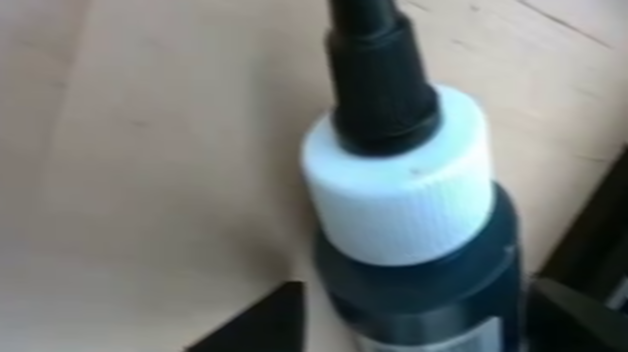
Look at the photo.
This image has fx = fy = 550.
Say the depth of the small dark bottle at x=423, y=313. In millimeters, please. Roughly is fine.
76 millimeters

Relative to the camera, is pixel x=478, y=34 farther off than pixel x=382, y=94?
Yes

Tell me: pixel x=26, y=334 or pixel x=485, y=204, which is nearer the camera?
Pixel x=485, y=204

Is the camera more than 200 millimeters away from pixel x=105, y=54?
No

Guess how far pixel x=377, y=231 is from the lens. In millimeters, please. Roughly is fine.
74 millimeters

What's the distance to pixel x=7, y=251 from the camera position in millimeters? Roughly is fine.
90 millimeters

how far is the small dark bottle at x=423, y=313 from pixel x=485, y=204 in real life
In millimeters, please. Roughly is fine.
18 millimeters

